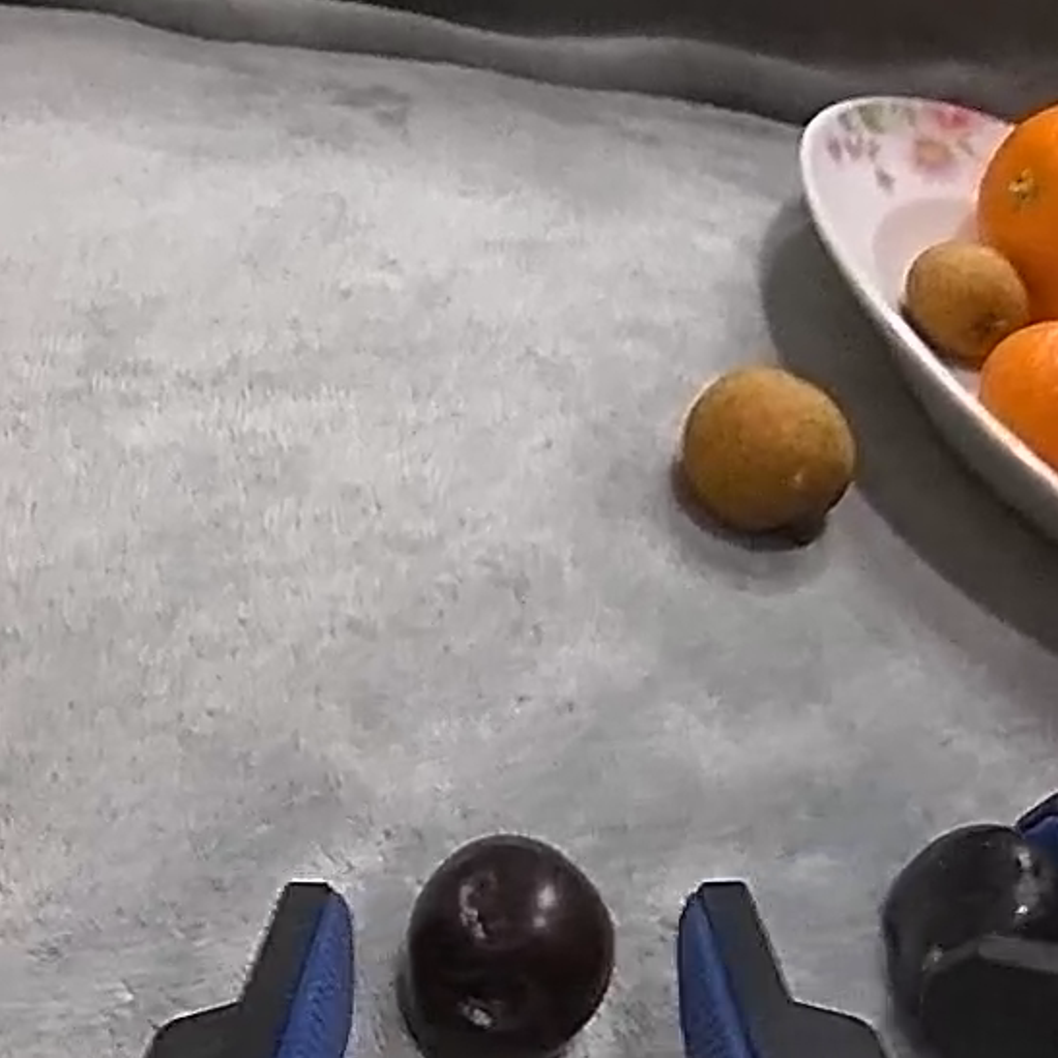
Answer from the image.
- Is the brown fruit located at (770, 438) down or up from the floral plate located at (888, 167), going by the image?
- Down
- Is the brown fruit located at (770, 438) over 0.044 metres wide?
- No
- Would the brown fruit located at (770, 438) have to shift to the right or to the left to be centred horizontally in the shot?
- Left
